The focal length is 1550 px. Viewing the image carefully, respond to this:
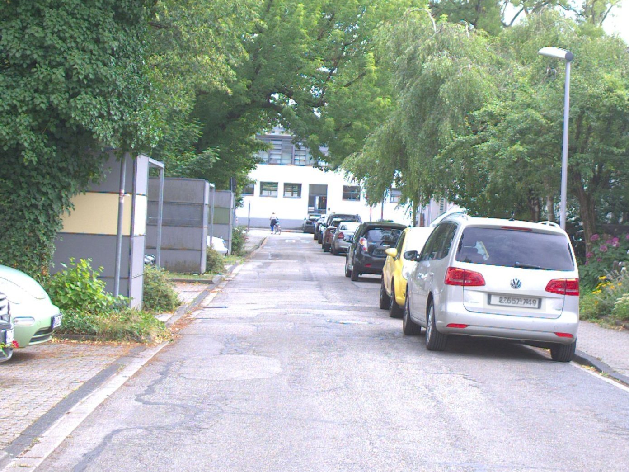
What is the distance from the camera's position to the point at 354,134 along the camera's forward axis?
57.4 m

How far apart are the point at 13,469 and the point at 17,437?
159 centimetres

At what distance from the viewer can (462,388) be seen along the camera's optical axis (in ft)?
47.8

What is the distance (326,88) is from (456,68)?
25.2 metres

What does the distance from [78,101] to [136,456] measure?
864 cm

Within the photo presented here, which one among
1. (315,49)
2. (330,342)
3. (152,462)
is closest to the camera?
(152,462)

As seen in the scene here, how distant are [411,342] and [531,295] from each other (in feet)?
8.96

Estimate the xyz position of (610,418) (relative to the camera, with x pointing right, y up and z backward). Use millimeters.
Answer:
(2460, -1508, -12891)

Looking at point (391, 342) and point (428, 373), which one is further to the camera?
point (391, 342)

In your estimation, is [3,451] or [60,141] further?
[60,141]

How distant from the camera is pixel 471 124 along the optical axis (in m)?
33.9

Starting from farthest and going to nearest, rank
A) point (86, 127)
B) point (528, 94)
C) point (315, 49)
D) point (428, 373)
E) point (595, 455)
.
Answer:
point (315, 49)
point (528, 94)
point (86, 127)
point (428, 373)
point (595, 455)

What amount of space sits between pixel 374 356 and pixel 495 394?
3.62 m

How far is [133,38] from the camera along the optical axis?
18.4 meters

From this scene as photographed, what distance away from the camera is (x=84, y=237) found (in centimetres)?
2007

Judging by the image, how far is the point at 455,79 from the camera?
3479 centimetres

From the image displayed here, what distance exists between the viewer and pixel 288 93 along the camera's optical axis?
61.2m

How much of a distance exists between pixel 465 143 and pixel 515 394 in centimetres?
1987

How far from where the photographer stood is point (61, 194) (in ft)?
60.6

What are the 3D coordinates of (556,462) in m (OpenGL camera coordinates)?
(1.59, -1.47, -10.16)

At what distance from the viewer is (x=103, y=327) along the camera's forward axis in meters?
17.8

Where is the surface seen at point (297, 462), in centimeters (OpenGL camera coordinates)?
(-11, -140, -965)
